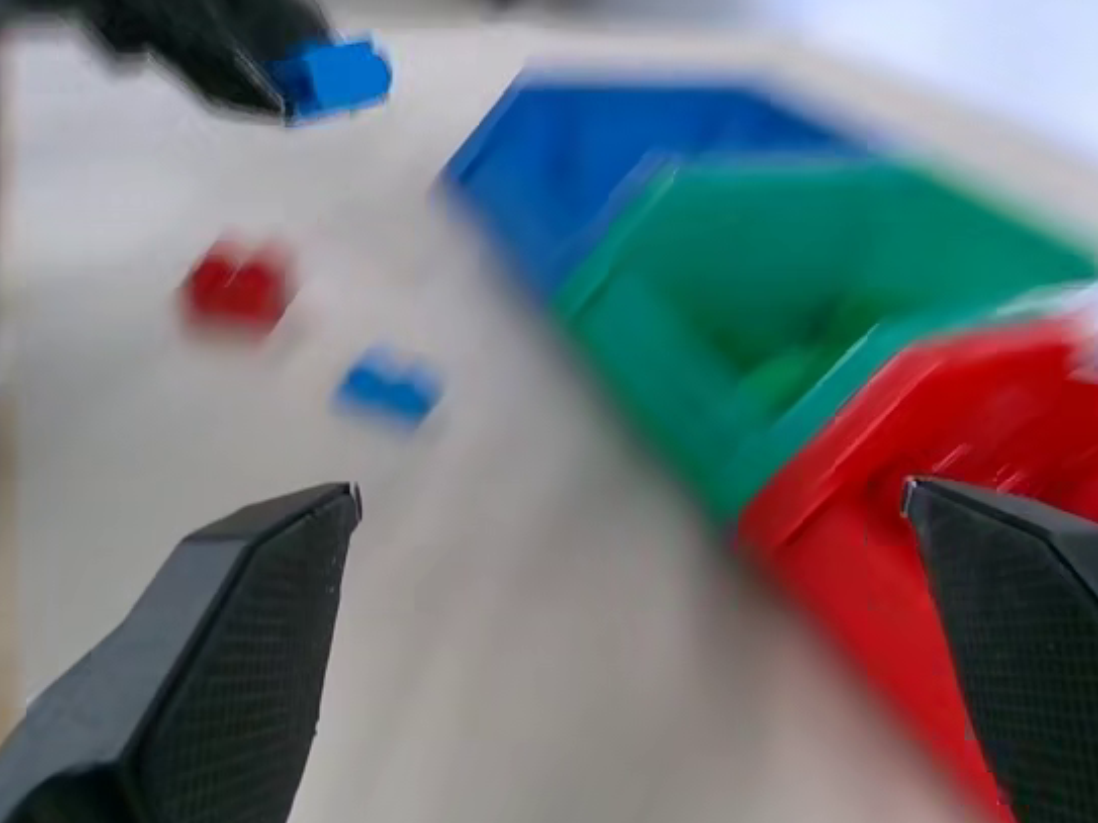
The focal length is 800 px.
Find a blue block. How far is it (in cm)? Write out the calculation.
Location: (328, 79)
Edges: (281, 89), (388, 67)
Apparent size = sqrt((388 - 281)**2 + (89 - 67)**2) = 109 px
Actual size ~ 3.2 cm
Depth = focal length * actual size / apparent size = 800 * 3.2 / 109 = 23.5 cm
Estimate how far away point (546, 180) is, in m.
0.390
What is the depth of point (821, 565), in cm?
20.9
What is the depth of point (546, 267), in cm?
30.2
